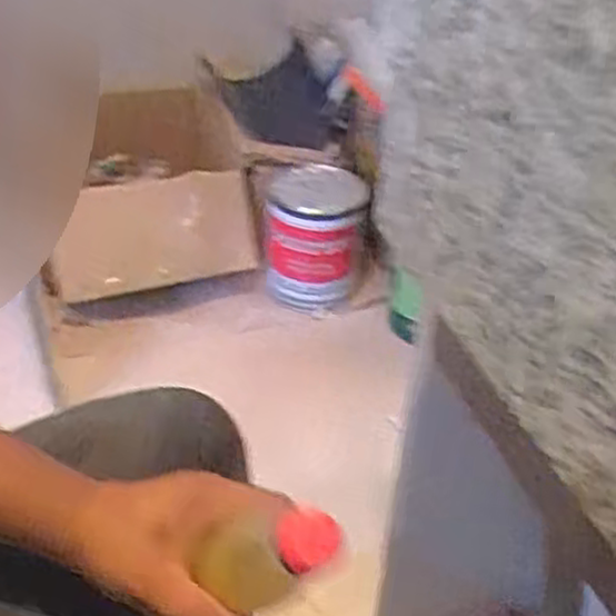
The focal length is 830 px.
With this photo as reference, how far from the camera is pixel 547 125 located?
30.1cm

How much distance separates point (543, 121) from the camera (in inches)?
11.95

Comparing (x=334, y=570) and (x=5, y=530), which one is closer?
(x=5, y=530)

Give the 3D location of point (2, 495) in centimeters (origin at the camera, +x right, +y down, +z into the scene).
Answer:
(-16.5, 10.2, 45.3)

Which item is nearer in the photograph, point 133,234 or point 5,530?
point 5,530

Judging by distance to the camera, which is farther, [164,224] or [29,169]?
[29,169]

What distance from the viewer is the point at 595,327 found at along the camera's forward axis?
0.954 ft

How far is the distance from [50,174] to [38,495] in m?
1.339

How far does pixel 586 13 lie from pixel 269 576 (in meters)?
0.293

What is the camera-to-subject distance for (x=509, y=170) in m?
0.334

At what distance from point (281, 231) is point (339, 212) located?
4.33 inches

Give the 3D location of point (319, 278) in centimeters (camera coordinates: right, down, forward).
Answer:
(2.2, -5.2, 152.5)

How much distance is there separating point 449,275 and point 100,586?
0.248 meters

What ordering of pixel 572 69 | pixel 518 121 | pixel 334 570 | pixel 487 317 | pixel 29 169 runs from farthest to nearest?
pixel 29 169
pixel 334 570
pixel 487 317
pixel 518 121
pixel 572 69

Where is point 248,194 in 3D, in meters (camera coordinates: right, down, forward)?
(-0.104, -0.199, 1.511)

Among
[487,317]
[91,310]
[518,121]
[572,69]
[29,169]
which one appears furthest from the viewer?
[29,169]

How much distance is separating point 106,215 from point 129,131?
265mm

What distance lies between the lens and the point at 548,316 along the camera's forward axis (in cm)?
32.0

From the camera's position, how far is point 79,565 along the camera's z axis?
1.456 ft

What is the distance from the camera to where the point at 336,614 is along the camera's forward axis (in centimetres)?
101.4

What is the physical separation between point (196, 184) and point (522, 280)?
1246 mm

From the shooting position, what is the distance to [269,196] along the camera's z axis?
1.487 meters

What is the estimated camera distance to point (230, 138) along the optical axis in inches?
64.56
